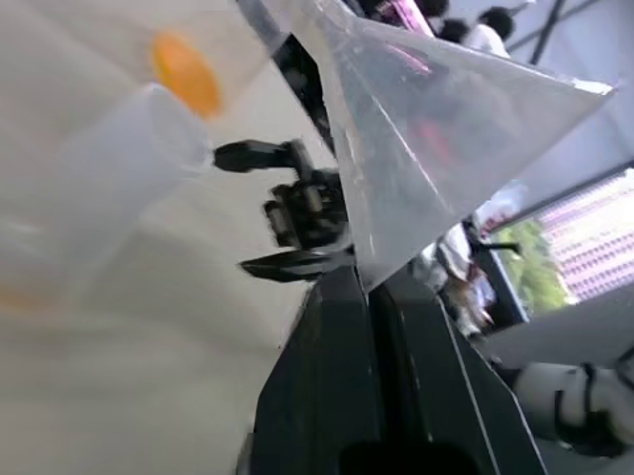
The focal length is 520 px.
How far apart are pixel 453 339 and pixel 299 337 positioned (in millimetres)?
20

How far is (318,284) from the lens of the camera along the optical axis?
0.08 meters

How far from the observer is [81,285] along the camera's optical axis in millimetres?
261

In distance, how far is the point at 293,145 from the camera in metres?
0.38

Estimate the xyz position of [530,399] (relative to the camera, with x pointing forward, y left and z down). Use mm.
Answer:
(404, -167, 127)

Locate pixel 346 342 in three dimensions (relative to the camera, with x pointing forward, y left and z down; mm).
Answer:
(65, -4, 13)

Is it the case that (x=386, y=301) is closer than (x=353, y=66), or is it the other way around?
(x=386, y=301)

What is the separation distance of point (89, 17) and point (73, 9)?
1.3 centimetres

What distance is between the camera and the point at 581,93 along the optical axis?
9.4cm

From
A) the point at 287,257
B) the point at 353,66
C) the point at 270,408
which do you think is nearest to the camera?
the point at 270,408

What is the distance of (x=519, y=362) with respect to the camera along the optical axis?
1.570 feet

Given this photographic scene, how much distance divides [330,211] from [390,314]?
0.28m

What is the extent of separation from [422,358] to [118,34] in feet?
1.35

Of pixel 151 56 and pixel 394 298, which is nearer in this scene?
pixel 394 298

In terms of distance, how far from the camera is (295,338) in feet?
0.22

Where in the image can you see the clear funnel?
(429,126)

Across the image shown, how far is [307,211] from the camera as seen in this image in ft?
1.17

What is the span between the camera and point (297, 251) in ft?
1.12
